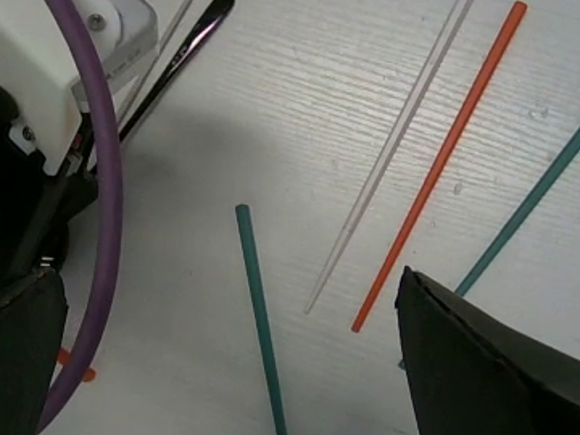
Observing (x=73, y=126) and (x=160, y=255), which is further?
(x=160, y=255)

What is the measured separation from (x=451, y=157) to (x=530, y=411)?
0.263m

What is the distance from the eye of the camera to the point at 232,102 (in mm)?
355

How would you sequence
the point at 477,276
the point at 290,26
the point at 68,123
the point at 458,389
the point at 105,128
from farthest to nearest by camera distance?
the point at 290,26 → the point at 477,276 → the point at 68,123 → the point at 105,128 → the point at 458,389

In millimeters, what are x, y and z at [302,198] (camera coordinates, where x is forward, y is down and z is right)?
(345, -10, 6)

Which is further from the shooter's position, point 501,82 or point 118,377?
point 118,377

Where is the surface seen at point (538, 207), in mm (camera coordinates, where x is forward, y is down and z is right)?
(322, -5, 124)

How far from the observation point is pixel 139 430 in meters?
0.358

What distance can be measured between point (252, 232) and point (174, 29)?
5.00 inches

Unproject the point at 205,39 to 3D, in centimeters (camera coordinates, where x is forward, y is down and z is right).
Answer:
(35.9, -10.2, -4.9)

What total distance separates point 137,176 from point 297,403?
0.157m

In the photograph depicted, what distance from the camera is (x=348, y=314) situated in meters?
0.338

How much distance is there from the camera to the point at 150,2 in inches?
14.46

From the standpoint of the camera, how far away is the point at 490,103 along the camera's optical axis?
328mm

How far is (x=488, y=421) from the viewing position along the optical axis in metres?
0.094

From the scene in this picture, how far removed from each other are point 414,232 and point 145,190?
0.153 m

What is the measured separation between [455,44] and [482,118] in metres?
0.042

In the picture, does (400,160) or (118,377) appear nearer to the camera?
(400,160)

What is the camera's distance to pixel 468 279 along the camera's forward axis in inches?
12.81

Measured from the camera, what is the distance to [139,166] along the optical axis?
14.36 inches

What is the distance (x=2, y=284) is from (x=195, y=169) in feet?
0.416

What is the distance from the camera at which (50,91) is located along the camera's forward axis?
20.3 centimetres

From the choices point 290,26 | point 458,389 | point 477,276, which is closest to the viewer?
point 458,389
